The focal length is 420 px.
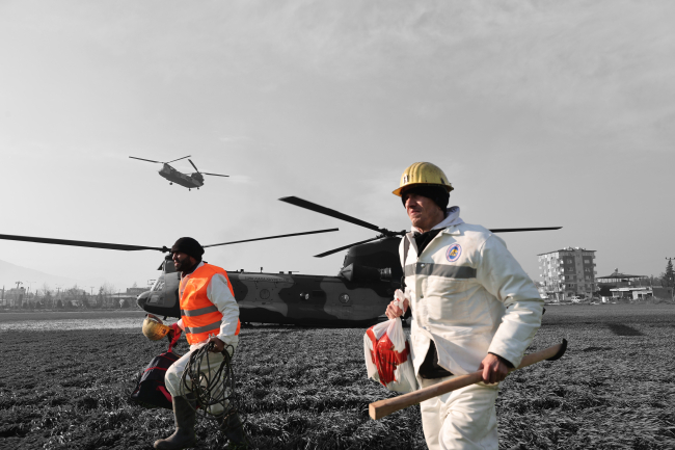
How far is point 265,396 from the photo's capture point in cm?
528

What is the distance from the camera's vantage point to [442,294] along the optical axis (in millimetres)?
2430

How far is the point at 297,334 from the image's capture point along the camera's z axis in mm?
13320

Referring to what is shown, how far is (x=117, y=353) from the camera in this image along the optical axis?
9.77 metres

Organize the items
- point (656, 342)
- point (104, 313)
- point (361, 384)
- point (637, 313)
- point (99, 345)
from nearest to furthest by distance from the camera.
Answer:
point (361, 384) < point (656, 342) < point (99, 345) < point (637, 313) < point (104, 313)

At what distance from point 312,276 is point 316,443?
12649 millimetres

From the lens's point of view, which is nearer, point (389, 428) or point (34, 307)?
point (389, 428)

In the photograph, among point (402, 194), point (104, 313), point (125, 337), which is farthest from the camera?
point (104, 313)

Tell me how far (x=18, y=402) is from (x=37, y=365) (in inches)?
141

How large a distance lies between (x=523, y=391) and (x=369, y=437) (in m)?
2.40

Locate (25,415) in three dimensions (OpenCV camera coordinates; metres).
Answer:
(-3.50, 2.13, 4.76)

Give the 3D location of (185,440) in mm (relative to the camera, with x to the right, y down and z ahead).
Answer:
(-1313, 1855, 3658)

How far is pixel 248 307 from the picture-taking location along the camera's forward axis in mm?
15617

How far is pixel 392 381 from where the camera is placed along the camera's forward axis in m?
2.70

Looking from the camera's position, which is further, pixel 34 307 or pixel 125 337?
pixel 34 307

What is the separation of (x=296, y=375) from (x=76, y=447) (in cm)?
326

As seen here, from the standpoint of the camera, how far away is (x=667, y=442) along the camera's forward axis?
3291 millimetres

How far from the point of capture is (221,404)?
13.0 ft

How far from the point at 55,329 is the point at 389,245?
14230 millimetres

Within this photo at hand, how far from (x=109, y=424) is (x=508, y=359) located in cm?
406

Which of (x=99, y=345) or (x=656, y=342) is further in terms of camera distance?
(x=99, y=345)

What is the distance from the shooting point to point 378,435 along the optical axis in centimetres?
363

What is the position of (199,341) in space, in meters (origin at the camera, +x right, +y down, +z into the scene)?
(-1.36, 1.15, 4.18)
